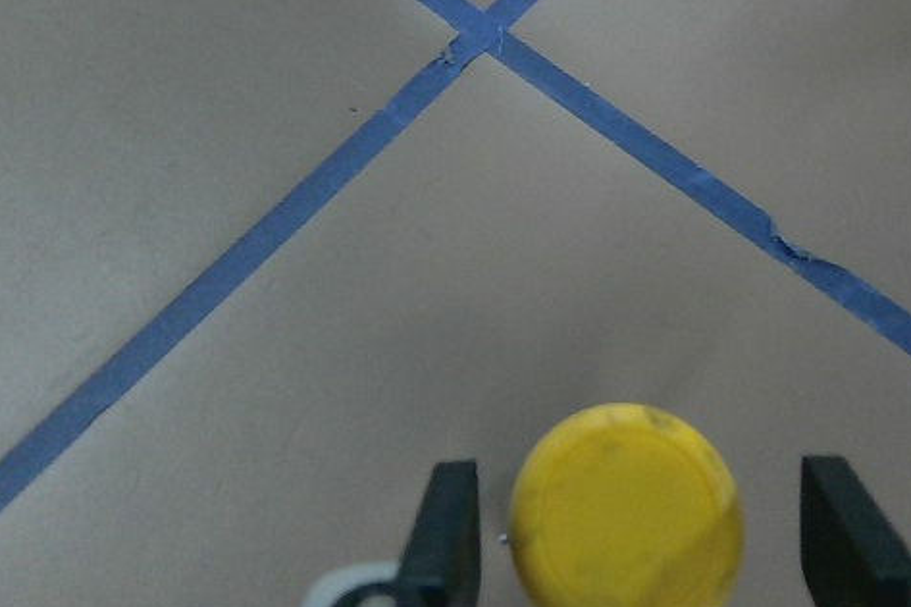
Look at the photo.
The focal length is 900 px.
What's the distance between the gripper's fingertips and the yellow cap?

17 mm

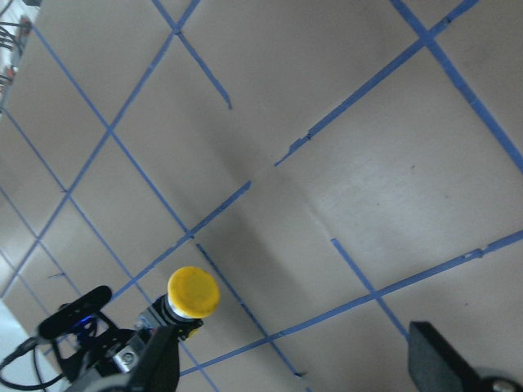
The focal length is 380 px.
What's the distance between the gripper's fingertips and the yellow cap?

313 mm

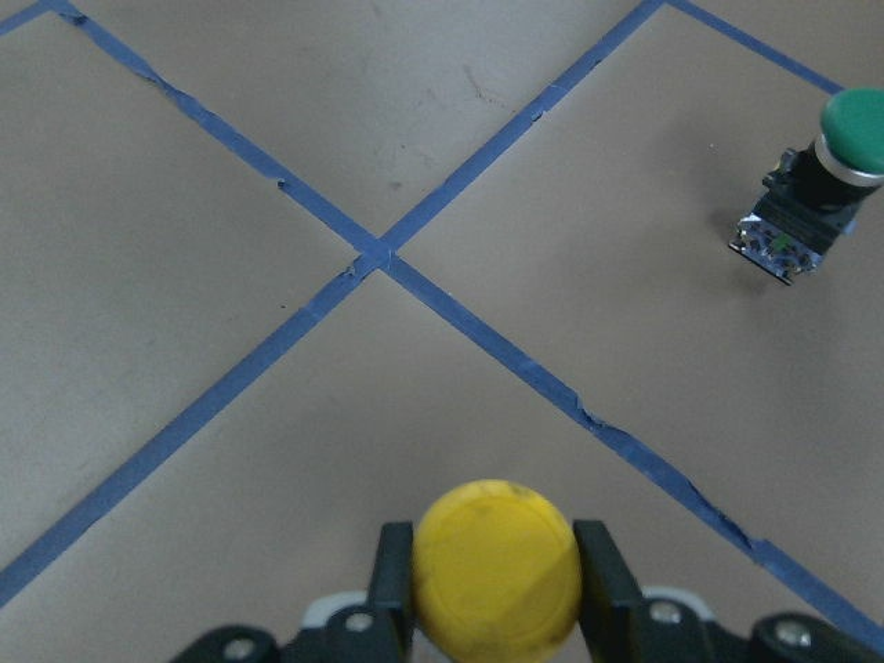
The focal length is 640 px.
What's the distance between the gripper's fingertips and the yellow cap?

28 mm

